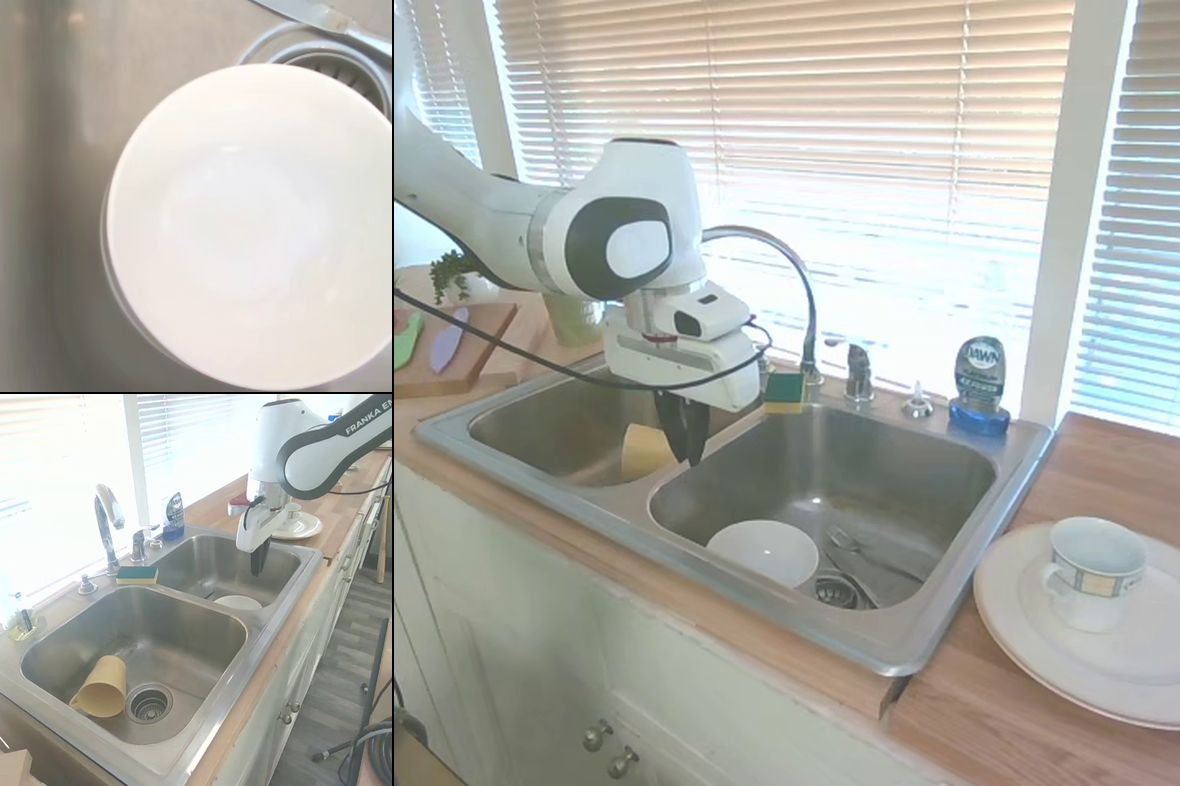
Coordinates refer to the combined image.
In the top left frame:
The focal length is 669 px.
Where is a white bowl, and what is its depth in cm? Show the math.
Location: (267, 226)
Opposite edges: (197, 370), (341, 83)
Apparent size = √((341 - 197)² + (370 - 83)²) = 321 px
Physical size ≈ 15.6 cm
Depth = focal length · physical size / apparent size = 669 · 15.6 / 321 = 32.5 cm
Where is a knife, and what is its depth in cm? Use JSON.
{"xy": [328, 17], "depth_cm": 43.4}
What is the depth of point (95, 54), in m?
0.430
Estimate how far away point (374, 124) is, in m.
0.331
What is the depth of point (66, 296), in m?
0.420
